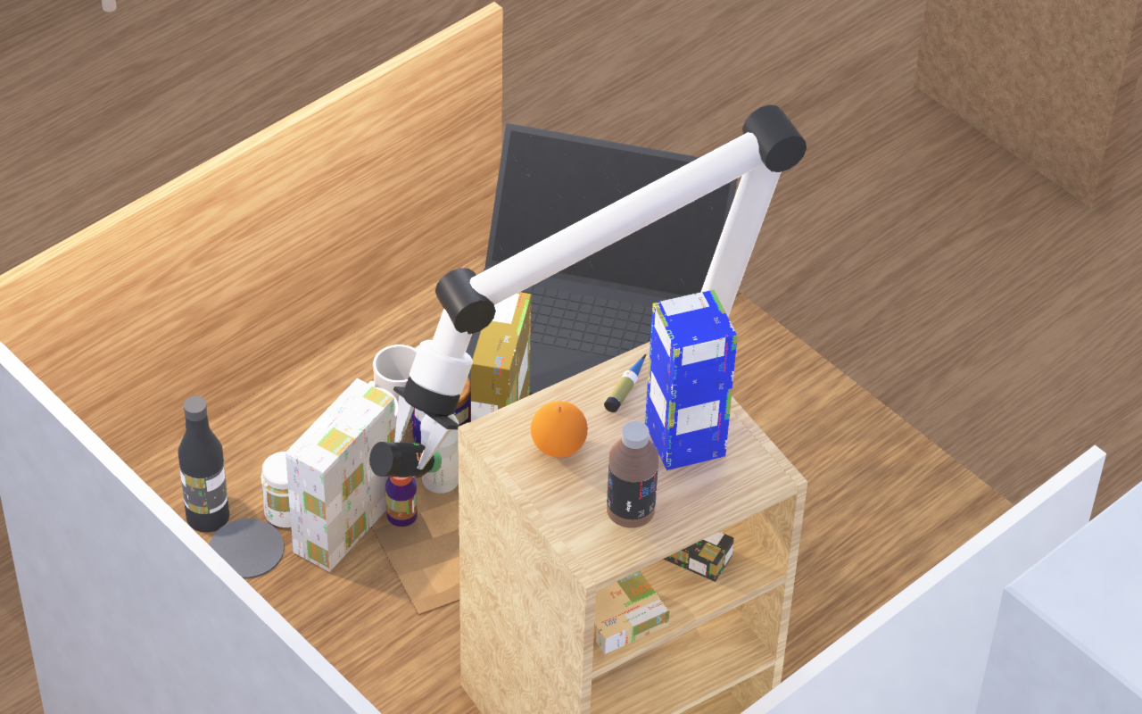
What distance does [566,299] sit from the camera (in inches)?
159.91

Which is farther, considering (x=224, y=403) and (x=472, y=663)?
(x=224, y=403)

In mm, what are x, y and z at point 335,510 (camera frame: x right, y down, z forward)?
(-315, 206, 3643)

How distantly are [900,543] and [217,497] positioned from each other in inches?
37.11

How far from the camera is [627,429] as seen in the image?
304.1cm

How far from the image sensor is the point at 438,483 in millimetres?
3798

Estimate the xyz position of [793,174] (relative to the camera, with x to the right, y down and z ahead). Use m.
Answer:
(0.428, -0.351, 5.242)

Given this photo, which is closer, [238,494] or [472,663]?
[472,663]

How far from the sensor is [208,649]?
3.343 metres

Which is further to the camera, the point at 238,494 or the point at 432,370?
the point at 238,494

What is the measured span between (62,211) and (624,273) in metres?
1.484

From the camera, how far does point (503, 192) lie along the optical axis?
4.080 m

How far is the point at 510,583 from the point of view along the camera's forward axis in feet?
10.729

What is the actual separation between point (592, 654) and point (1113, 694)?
0.760 m

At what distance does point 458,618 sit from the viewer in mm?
3670

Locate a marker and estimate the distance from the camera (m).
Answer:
[624, 386], 3.245 m

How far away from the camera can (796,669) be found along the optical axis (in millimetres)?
3625

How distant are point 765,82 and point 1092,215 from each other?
0.705m
